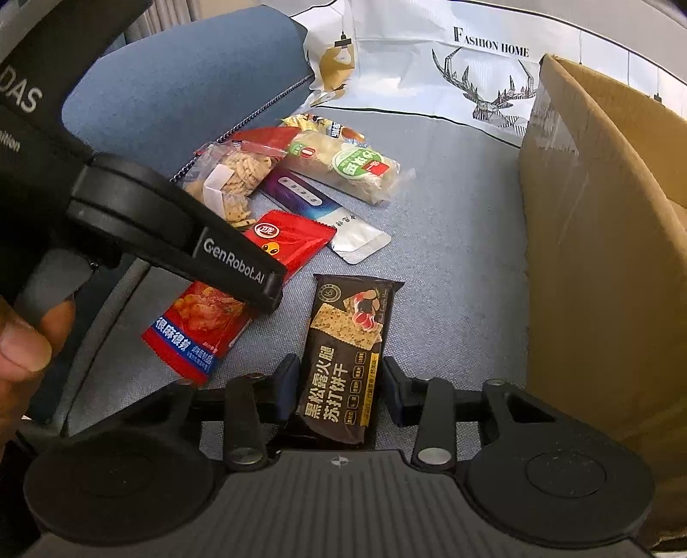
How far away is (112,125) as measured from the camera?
6.63 inches

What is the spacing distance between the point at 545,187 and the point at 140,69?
0.333m

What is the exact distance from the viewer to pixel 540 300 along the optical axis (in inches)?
6.51

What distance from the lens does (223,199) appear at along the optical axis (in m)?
0.225

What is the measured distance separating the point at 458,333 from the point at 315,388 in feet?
0.313

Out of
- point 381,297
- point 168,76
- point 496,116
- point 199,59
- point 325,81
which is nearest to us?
point 381,297

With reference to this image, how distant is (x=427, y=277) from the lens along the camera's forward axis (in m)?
0.205

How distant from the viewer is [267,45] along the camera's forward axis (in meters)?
0.301

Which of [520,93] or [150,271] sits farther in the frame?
[520,93]

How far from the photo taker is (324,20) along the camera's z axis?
1.094 ft

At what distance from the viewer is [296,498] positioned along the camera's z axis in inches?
1.80

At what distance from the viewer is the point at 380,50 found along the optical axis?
406 mm

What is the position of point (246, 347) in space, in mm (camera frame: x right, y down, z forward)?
(-55, 35, 181)

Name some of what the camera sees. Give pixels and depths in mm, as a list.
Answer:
- dark cracker packet (348,344): 143 mm
- cardboard box (601,258): 97 mm

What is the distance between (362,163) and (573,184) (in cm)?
16.2

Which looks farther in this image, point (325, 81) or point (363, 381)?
point (325, 81)

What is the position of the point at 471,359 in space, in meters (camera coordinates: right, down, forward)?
(0.074, 0.040, 0.168)

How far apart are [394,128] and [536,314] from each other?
25.5 centimetres
